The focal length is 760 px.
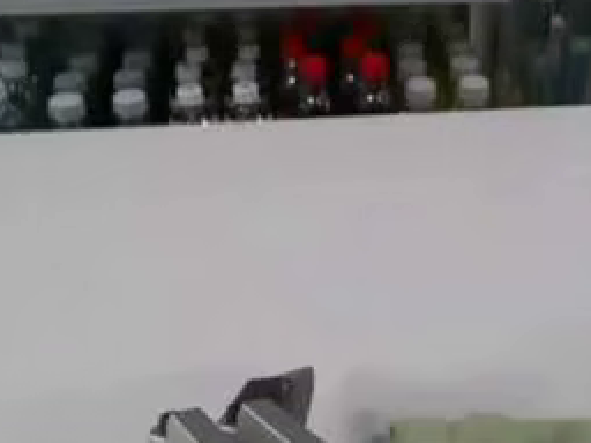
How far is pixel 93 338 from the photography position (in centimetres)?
28.4

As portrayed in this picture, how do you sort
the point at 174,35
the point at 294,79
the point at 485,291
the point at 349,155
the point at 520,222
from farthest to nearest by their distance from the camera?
the point at 174,35, the point at 294,79, the point at 349,155, the point at 520,222, the point at 485,291

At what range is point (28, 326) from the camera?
291 millimetres

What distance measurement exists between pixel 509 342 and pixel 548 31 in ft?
2.139

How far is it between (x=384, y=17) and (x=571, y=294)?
91.4cm

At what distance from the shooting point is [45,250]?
1.075ft

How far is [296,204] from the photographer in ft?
1.134

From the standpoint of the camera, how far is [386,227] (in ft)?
1.069

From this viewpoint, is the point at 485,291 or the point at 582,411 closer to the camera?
the point at 582,411

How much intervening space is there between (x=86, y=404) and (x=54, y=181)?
0.145 metres

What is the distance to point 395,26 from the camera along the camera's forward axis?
3.703 feet

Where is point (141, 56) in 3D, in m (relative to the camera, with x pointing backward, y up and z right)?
(-1.074, 0.225, -0.202)

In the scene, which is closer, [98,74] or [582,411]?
[582,411]

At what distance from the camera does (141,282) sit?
0.306m

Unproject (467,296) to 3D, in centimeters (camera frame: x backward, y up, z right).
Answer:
(-28.5, -2.9, 6.6)

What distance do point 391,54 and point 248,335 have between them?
87.2 centimetres

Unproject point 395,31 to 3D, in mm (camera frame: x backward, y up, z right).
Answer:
(-1128, 287, 153)

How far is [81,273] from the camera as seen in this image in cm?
31.4

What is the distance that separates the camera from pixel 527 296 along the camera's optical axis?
282mm

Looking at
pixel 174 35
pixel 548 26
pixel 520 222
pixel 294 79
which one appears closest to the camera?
pixel 520 222

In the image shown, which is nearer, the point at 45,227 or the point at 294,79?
the point at 45,227

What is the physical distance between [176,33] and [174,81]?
0.356 ft

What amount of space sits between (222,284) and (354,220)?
0.066 m
